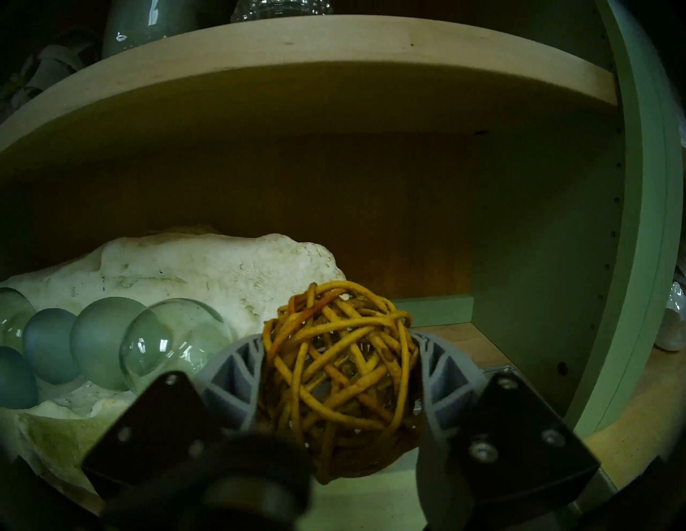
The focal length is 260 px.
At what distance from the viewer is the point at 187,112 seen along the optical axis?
20.6 centimetres

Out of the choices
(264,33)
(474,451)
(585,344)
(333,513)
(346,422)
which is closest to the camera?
(474,451)

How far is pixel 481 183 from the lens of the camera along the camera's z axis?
41.5 centimetres

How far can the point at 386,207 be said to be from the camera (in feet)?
1.418

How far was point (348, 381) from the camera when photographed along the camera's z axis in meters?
0.090

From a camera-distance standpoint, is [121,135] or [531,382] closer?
[121,135]

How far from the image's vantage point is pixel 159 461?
0.046 m

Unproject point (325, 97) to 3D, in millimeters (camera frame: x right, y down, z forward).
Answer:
(-10, -137, 203)

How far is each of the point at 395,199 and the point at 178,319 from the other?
354mm

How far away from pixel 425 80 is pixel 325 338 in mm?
174

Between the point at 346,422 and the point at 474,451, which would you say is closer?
the point at 474,451

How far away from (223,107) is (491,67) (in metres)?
0.206

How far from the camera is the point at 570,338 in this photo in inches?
9.91

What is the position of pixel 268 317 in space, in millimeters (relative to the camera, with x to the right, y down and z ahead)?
(-68, 53, 251)

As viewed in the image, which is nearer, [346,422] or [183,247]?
[346,422]

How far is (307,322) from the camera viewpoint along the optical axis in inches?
4.02

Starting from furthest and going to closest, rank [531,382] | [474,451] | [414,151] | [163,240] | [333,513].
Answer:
[414,151] → [531,382] → [163,240] → [333,513] → [474,451]

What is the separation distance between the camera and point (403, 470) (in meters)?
0.221

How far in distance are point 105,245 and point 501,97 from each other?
1.628 feet

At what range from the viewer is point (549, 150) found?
26.1cm

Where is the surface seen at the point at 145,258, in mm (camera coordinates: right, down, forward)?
(-238, -6, 298)

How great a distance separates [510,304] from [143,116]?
492 mm

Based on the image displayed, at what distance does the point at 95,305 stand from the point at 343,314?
296 mm
